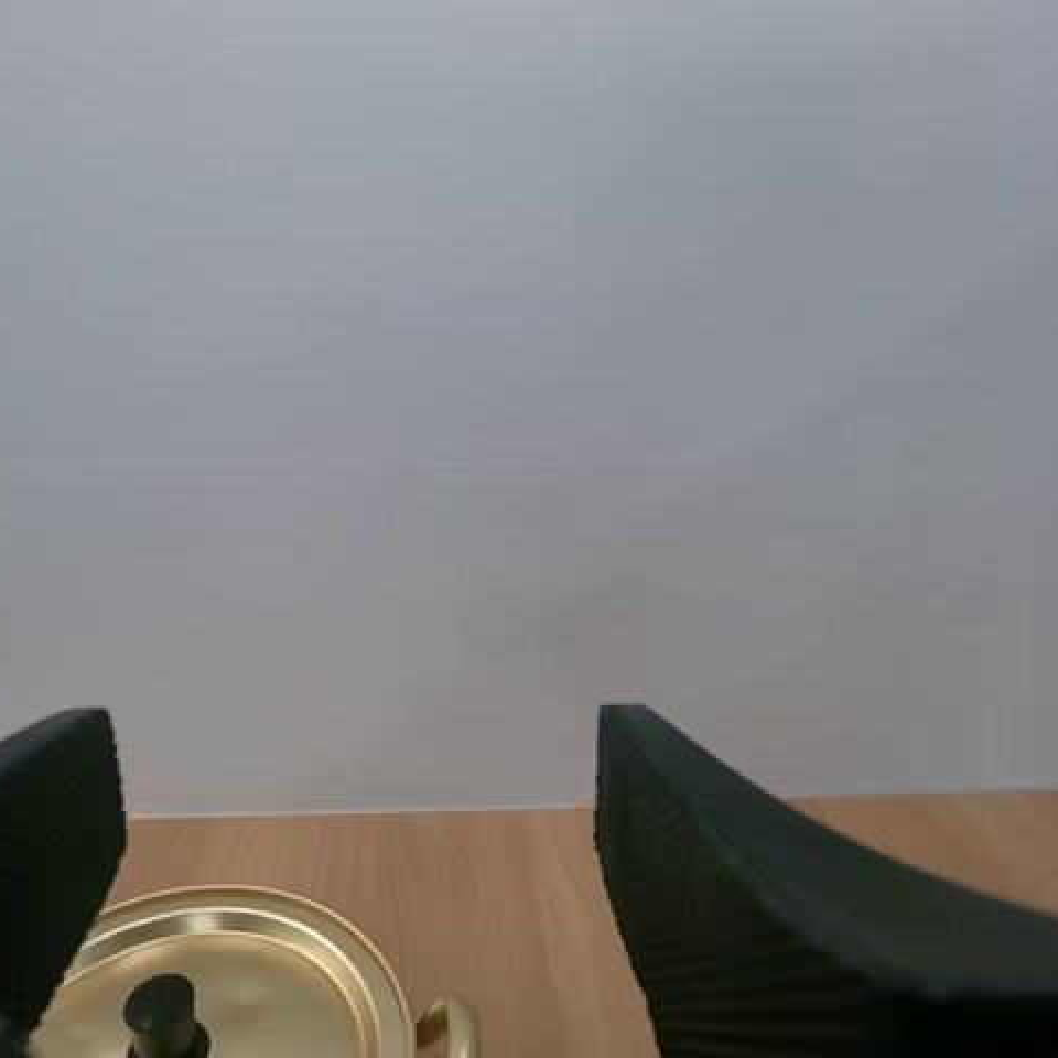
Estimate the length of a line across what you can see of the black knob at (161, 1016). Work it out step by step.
Physical span ≈ 2.2 cm
Edges: (124, 1016), (195, 1016)
Apparent span = 195 - 124 = 71 px
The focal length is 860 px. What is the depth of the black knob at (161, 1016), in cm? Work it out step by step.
Depth = focal length × physical span / apparent span = 860 × 2.2 / 71 = 26.6 cm
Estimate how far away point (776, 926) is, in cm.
6.5
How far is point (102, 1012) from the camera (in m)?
0.307
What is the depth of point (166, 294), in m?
0.425
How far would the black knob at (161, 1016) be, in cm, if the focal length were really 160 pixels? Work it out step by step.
Depth = focal length × physical span / apparent span = 160 × 2.2 / 71 = 5.0 cm
